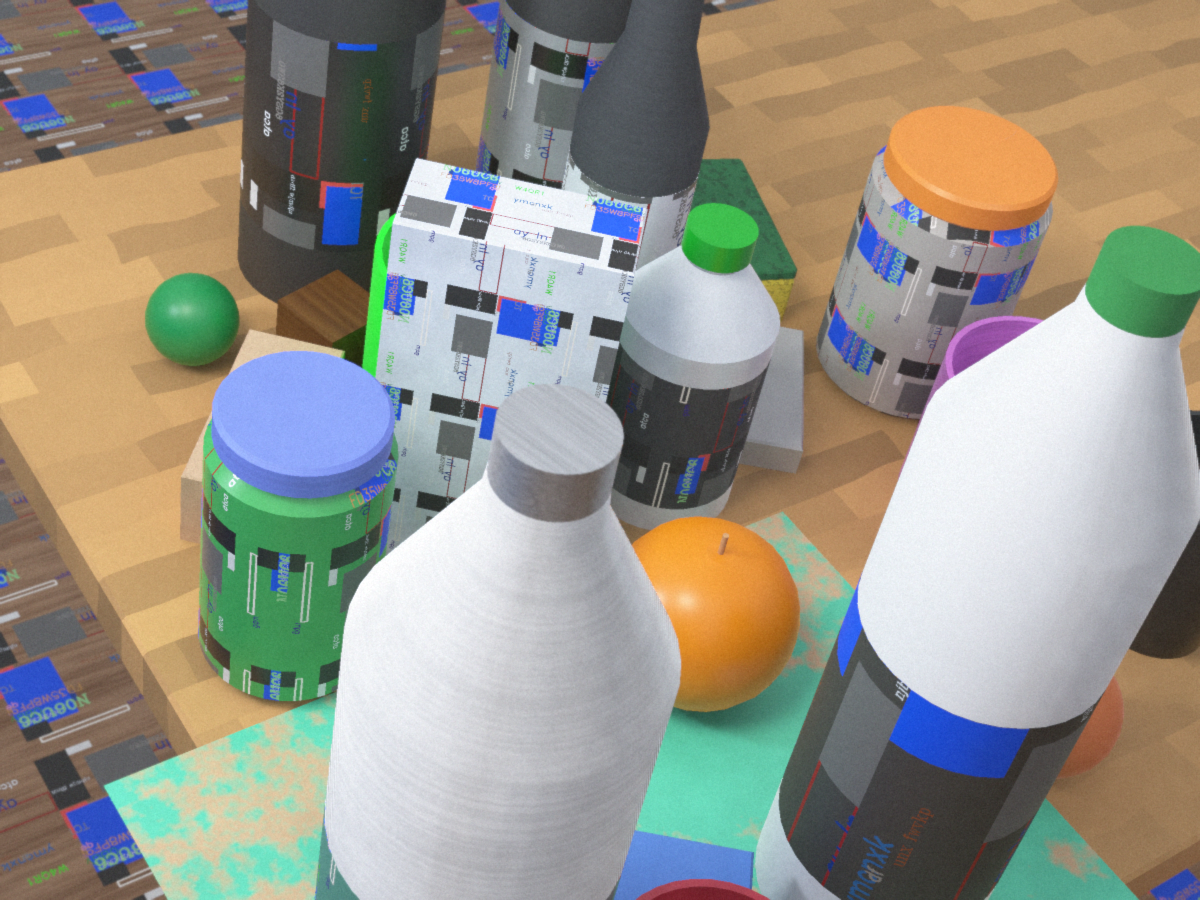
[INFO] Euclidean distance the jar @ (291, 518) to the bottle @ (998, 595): 254 mm.
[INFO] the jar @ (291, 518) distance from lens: 673 mm.
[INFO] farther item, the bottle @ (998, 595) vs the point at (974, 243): The point at (974, 243).
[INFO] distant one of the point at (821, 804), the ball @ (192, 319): The ball @ (192, 319).
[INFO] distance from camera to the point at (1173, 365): 537 mm.
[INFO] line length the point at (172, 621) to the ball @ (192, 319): 151 mm.
